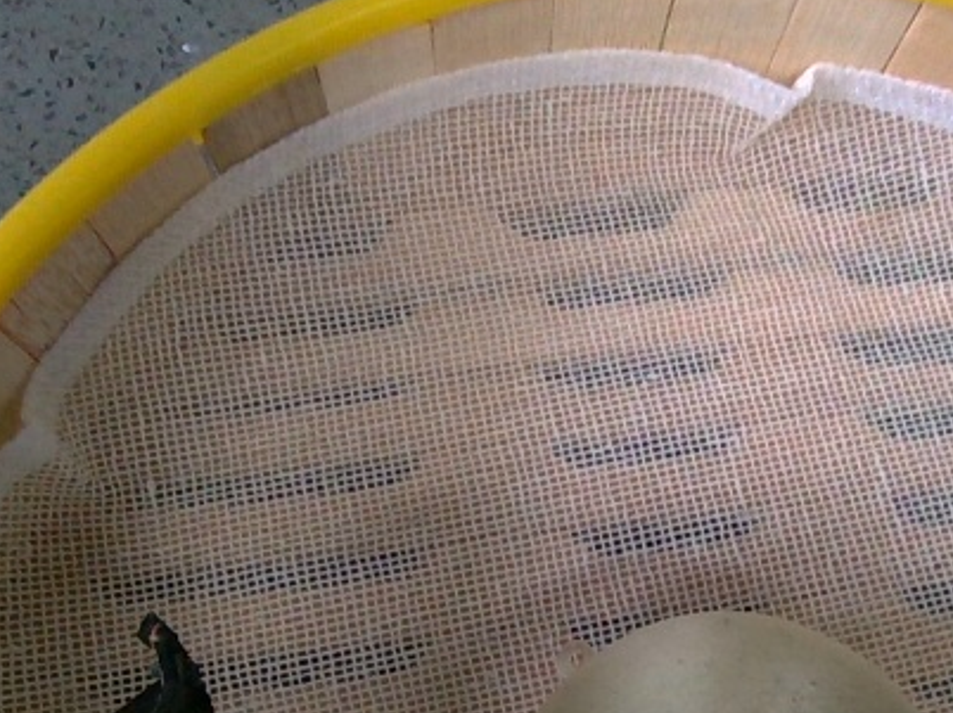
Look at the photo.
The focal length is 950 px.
what move, relative to the hand itself, reaches the steamer basket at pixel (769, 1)
No need to be exact. Reply in plain English. You'd move 1 inch right, 3 inches up and 3 inches forward.
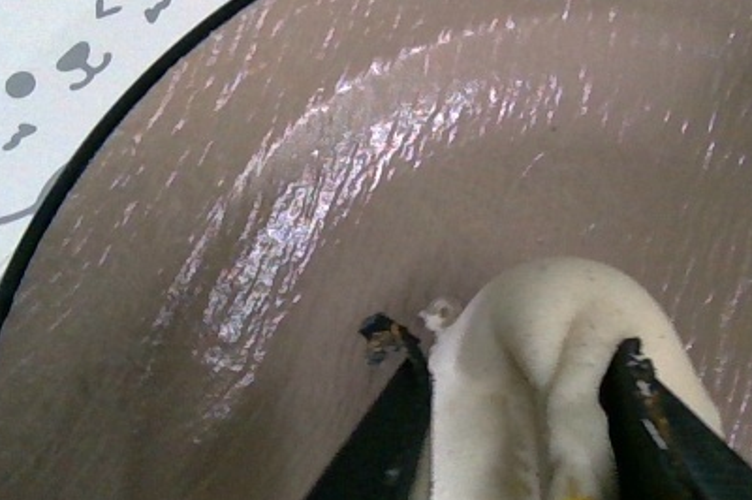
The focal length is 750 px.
what move, relative to the hand itself, reaches the plate at pixel (749, 104)
No need to be exact. Reply in plain English. You'd move 2 inches right, 0 inches up and 3 inches forward.
